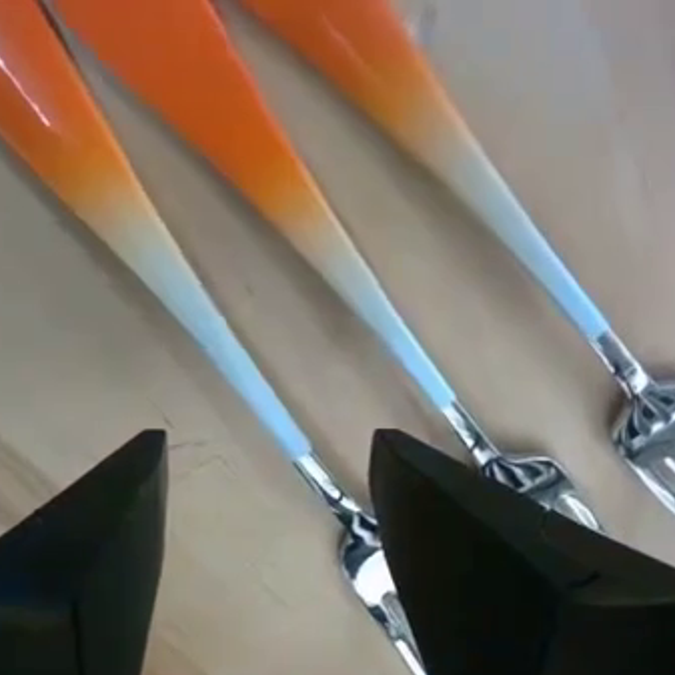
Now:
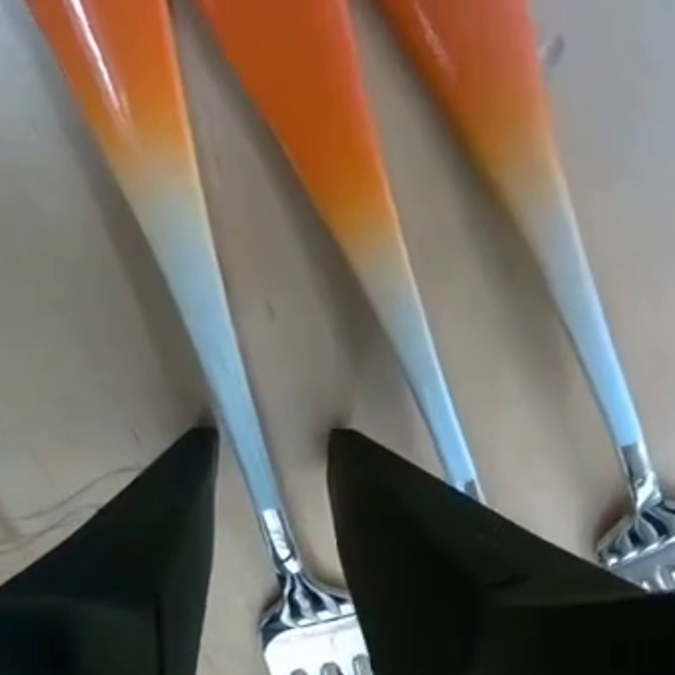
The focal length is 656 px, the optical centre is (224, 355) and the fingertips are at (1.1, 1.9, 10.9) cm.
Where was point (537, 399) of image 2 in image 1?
[513, 323]
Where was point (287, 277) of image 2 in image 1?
[254, 261]
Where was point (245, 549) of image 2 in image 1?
[290, 496]
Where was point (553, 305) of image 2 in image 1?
[501, 242]
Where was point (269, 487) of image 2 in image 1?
[296, 434]
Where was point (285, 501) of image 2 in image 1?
[316, 445]
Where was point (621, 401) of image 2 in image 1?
[587, 311]
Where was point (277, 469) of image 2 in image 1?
[298, 416]
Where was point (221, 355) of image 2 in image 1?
[218, 343]
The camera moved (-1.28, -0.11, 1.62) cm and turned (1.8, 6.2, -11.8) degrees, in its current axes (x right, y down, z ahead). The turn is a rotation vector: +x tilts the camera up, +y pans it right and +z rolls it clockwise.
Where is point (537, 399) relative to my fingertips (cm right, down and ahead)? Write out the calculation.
In image 1: (513, 323)
Lens distortion: small
Without the rotation = (513, 323) rotated by (-1.8, -6.2, 11.8) degrees = (431, 395)
Parallax in x = 431 − 537 = -106 px
Pixels from centre = 431 − 224 = 207 px
Depth = (focal length × move right − pixels from centre × move ahead) / parallax = (656 × (-1.28) − 207 × 1.62) / (-106) = (-839.68 − 335.34) / (-106) = -1175.02 / (-106) = 11.1 cm
Right of the camera = (x − centre x) × depth / focal length = (537 − 224) × 11.1 / 656 = 5.3 cm
Down from the camera = (y − centre y) × depth / focal length = (399 − 355) × 11.1 / 656 = 0.7 cm
Offset = (right, down, depth) − fingertips = (5.3, 0.7, 11.1) − (1.1, 1.9, 10.9) = (4.2, -1.2, 0.2) cm
Would closing now pinch that exact spot? maybe
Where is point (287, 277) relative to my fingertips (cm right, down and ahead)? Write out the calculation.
In image 1: (254, 261)
Lens distortion: small
Without the rotation = (254, 261) rotated by (-1.8, -6.2, 11.8) degrees = (200, 283)
Parallax in x = 200 − 287 = -87 px
Pixels from centre = 200 − 224 = -24 px
Depth = (focal length × move right − pixels from centre × move ahead) / parallax = (656 × (-1.28) − (-24) × 1.62) / (-87) = (-839.68 − (-38.88)) / (-87) = -800.8 / (-87) = 9.2 cm
Right of the camera = (x − centre x) × depth / focal length = (287 − 224) × 9.2 / 656 = 0.9 cm
Down from the camera = (y − centre y) × depth / focal length = (277 − 355) × 9.2 / 656 = -1.1 cm
Offset = (right, down, depth) − fingertips = (0.9, -1.1, 9.2) − (1.1, 1.9, 10.9) = (-0.2, -3.0, -1.7) cm
Would closing now pinch that exact spot? no
